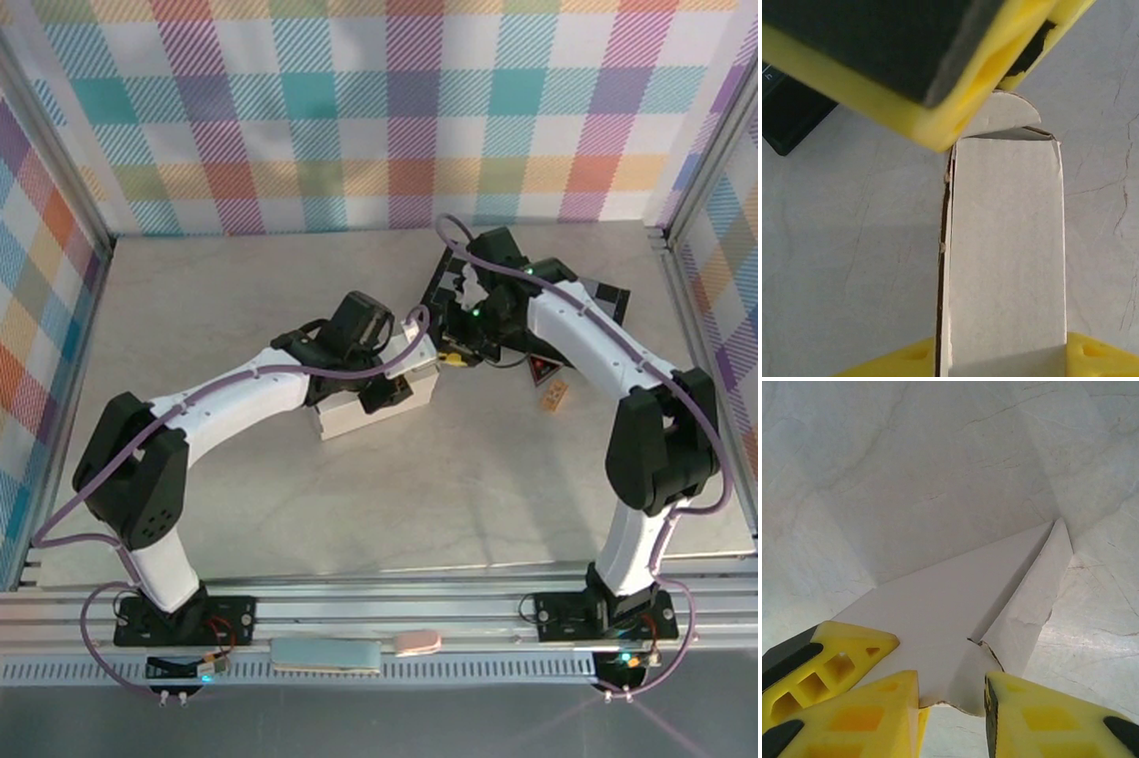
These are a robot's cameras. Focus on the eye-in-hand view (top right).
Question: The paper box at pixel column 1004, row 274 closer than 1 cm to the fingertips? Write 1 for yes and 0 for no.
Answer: 0

